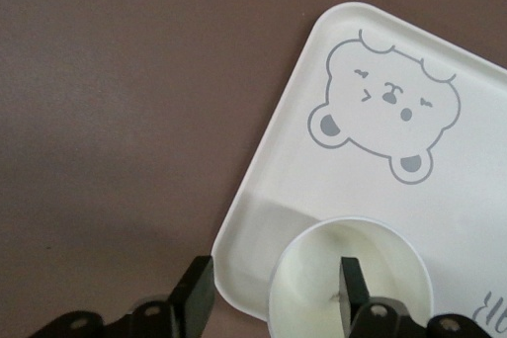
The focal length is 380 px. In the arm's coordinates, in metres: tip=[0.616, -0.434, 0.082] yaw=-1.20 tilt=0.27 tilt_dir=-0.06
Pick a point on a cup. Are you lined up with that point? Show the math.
Cup: at (310, 294)
Spot straight below the gripper: (273, 278)
Gap right in the picture ≈ 0.025 m
Gap up in the picture ≈ -0.019 m
Picture right, in the arm's axes = (cos(yaw), sin(yaw)) = (cos(-1.20), sin(-1.20)) = (0.362, -0.932)
Picture up, in the arm's axes = (-sin(yaw), cos(yaw)) = (0.932, 0.362)
Move = gap right × picture right + gap up × picture up = 0.025 × (0.362, -0.932) + (-0.019) × (0.932, 0.362) = (-0.009, -0.030) m
New position = tip + move = (0.616, -0.434) + (-0.009, -0.030) = (0.607, -0.464) m
Length of the move = √((-0.009)² + (-0.030)²) = 0.031 m
Lined up (within 0.02 m)? 0.031 ≥ 0.02, so no
